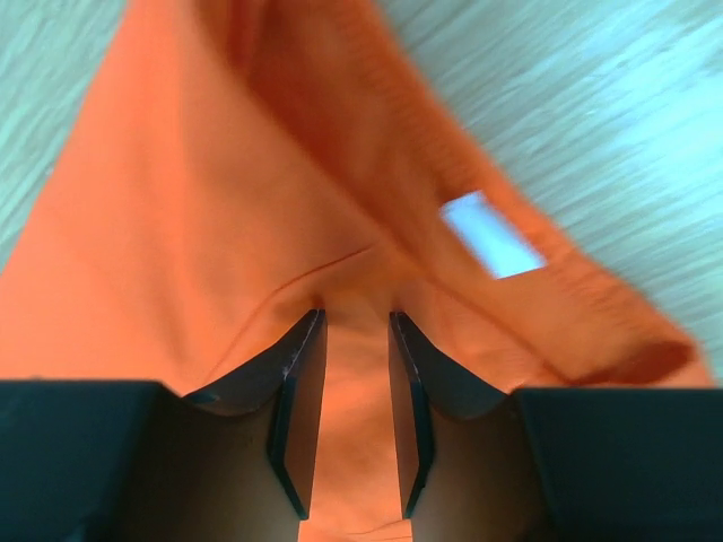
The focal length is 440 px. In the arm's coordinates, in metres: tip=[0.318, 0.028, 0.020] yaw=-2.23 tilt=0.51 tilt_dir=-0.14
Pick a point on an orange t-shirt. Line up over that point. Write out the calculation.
Orange t-shirt: at (262, 163)
Spot straight below the gripper: (365, 304)
Gap right in the picture ≈ -0.034 m
Gap up in the picture ≈ 0.049 m
Picture right, in the arm's axes = (cos(yaw), sin(yaw)) = (cos(-2.23), sin(-2.23)) = (-0.612, -0.790)
Picture up, in the arm's axes = (-sin(yaw), cos(yaw)) = (0.790, -0.612)
Move = gap right × picture right + gap up × picture up = -0.034 × (-0.612, -0.790) + 0.049 × (0.790, -0.612) = (0.060, -0.003) m
Target = tip + move = (0.318, 0.028) + (0.060, -0.003) = (0.378, 0.025) m
Length of the move = √(0.060² + (-0.003)²) = 0.060 m
Already lined up (within 0.02 m)? 0.060 ≥ 0.02, so no
